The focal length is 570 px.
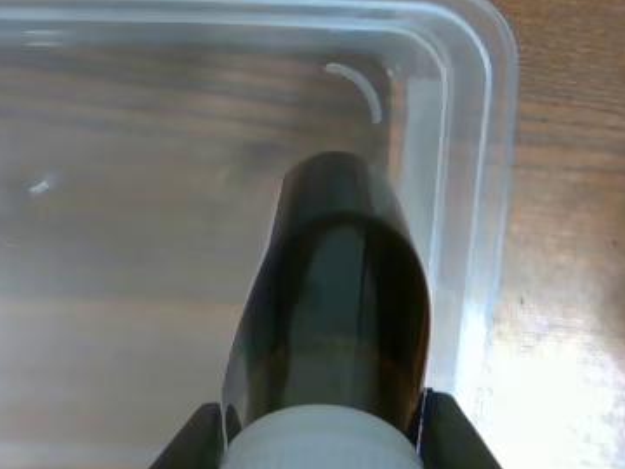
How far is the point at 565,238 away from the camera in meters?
0.252

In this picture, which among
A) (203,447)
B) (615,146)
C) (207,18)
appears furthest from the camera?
(615,146)

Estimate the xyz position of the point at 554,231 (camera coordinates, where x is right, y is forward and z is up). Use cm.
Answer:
(10.7, 25.1, 0.1)

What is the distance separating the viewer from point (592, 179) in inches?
9.67

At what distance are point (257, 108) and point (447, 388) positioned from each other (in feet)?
0.514

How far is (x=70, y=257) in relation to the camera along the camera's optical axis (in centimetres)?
24.6

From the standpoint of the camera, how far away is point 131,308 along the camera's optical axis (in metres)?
0.253

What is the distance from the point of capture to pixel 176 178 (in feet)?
0.781

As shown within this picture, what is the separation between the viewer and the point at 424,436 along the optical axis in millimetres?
82

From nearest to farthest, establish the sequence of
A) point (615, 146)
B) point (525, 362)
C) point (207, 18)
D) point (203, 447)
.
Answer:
point (203, 447) < point (207, 18) < point (615, 146) < point (525, 362)

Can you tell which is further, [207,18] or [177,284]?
[177,284]

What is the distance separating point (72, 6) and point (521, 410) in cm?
26.9

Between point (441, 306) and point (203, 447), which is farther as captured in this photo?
point (441, 306)

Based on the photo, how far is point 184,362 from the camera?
262 millimetres

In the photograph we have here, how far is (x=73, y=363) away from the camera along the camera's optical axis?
26.0cm

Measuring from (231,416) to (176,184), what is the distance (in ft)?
0.550

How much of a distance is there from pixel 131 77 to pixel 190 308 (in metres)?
0.103

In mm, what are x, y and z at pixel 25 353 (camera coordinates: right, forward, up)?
(-134, 257, -55)

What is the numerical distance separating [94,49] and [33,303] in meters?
0.116

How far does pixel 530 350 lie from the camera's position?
26.6cm

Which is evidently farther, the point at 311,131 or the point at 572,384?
the point at 572,384

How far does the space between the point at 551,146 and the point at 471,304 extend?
0.253 ft

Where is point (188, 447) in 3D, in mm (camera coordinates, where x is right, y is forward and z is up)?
(-17, 75, -28)
